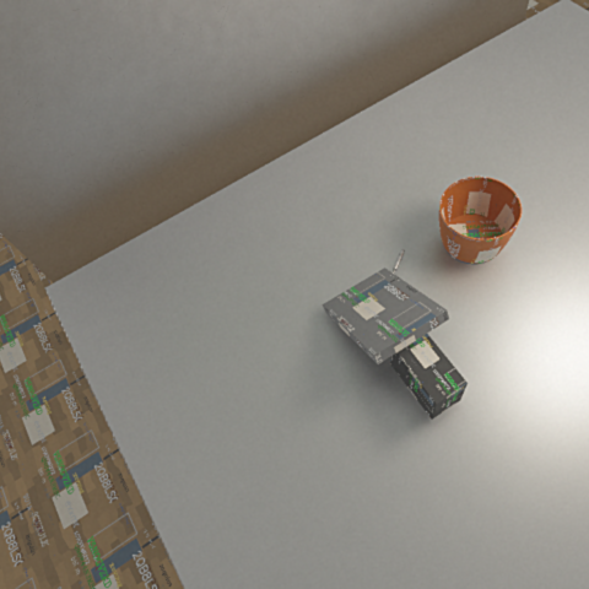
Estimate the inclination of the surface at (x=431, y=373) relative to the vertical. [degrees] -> 90
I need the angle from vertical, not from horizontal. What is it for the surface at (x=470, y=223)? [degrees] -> 90
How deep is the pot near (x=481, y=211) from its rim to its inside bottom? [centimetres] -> 8
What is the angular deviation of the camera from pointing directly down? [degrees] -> 30
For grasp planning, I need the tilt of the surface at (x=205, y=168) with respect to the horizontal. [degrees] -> 90
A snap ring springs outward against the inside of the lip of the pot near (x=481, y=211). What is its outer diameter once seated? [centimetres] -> 11
